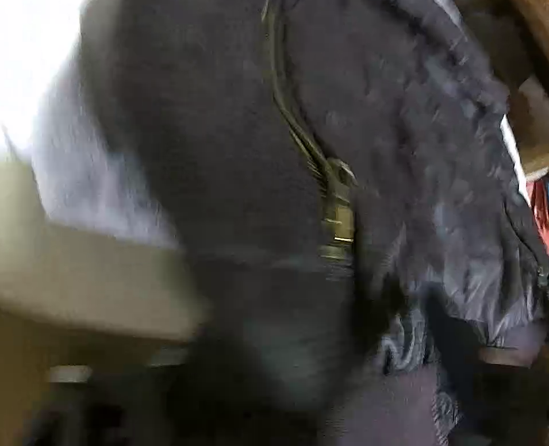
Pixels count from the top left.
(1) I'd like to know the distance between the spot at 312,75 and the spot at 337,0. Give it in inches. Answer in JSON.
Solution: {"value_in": 4.0}
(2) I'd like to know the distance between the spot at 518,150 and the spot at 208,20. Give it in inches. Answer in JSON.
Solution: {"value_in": 39.9}
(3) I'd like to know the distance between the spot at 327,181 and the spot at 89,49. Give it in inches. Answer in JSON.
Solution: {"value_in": 4.8}
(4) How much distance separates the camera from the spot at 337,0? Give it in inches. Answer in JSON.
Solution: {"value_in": 8.7}
